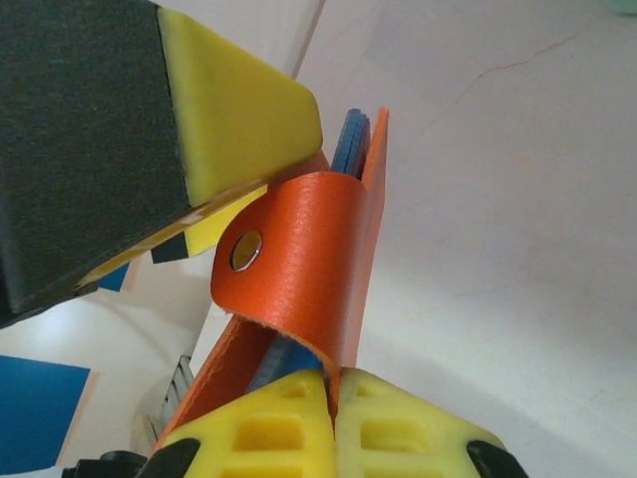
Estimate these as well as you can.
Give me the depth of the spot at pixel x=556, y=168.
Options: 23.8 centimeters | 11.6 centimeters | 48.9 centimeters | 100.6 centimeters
23.8 centimeters
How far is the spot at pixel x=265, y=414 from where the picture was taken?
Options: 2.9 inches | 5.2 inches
2.9 inches
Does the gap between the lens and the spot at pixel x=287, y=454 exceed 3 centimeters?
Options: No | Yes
Yes
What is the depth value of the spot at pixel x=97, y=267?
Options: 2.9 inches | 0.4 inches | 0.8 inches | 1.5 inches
2.9 inches
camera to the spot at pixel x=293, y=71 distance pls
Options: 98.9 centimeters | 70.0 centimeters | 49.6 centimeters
70.0 centimeters
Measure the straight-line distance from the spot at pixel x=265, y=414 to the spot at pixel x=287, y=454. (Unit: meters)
0.013 meters
